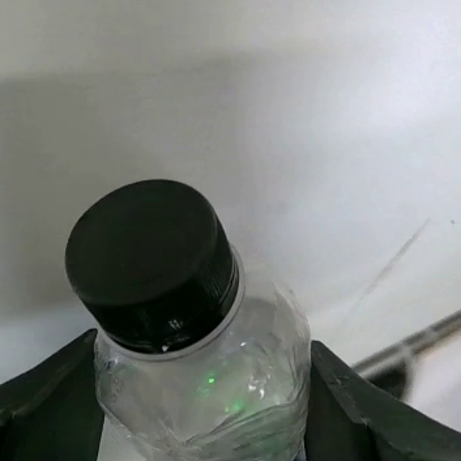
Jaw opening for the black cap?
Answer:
For the black cap, the width is 3.0 cm.
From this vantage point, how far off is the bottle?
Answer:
Seen from the camera, the bottle lies at a depth of 11.1 cm.
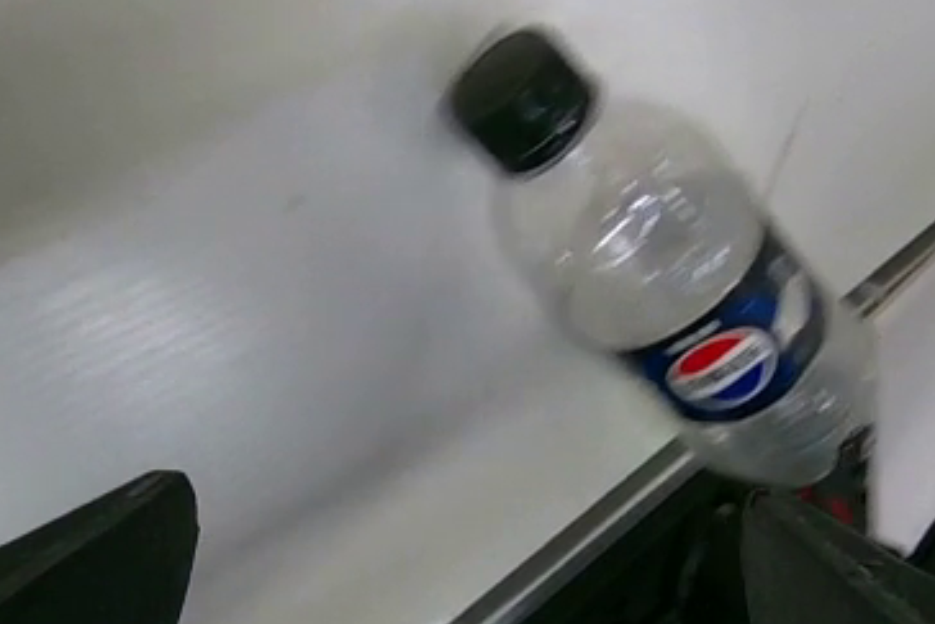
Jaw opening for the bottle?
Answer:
For the bottle, the width is 5.6 cm.
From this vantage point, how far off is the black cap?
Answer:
Seen from the camera, the black cap lies at a depth of 21.3 cm.
